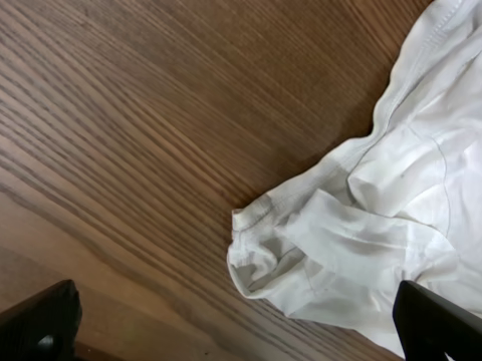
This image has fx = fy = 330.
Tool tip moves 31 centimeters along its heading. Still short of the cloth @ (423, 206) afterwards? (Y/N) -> N
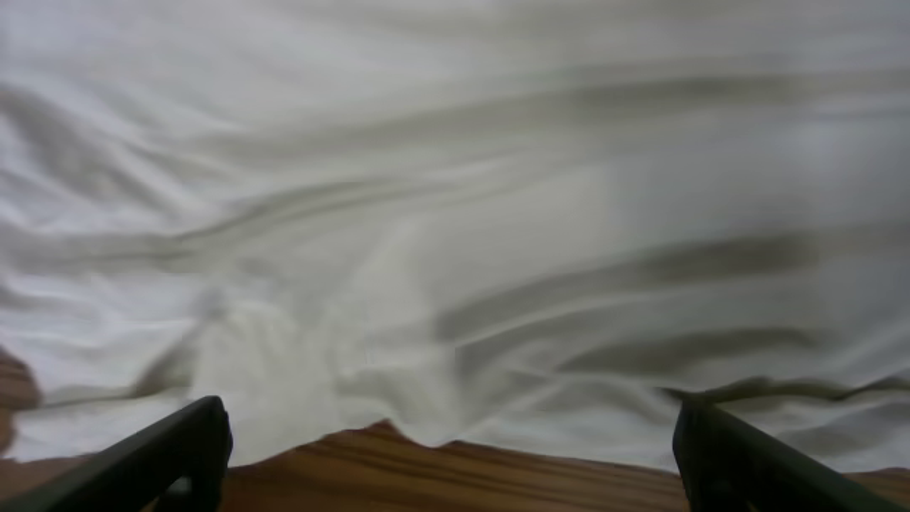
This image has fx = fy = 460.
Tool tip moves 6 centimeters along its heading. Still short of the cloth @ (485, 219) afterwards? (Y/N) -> Y
